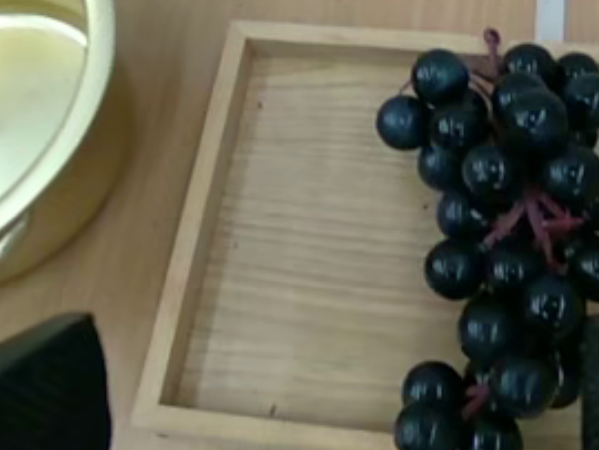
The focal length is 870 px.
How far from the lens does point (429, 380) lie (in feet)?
0.934

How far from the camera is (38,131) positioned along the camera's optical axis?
15.04 inches

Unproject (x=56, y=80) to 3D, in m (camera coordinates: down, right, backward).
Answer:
(-0.063, -0.103, -0.388)

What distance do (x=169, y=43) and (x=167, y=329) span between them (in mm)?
136

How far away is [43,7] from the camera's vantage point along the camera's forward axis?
393 millimetres

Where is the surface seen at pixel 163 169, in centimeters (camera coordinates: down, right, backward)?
(-2.4, -5.5, -37.0)

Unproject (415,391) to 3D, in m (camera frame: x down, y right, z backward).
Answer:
(0.053, 0.038, -0.285)

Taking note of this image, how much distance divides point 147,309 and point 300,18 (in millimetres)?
138

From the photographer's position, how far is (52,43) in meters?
0.394

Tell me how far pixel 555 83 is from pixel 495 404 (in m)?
0.114

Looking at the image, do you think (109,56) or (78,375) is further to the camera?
(109,56)

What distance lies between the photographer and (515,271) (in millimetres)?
277

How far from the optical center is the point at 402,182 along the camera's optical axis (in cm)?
33.5

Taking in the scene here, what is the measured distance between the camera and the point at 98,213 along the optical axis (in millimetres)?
370

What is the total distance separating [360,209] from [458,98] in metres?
0.063

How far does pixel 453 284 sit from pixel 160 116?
15.6 cm

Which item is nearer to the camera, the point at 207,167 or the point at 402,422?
the point at 402,422

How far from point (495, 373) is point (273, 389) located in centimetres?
8.9

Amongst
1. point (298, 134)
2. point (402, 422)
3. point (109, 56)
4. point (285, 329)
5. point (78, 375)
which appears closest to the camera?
point (78, 375)

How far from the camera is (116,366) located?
1.141 feet

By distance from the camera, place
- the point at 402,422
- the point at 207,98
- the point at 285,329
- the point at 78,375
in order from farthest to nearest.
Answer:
1. the point at 207,98
2. the point at 285,329
3. the point at 402,422
4. the point at 78,375

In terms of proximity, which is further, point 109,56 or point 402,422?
point 109,56

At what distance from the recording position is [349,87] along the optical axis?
353 millimetres
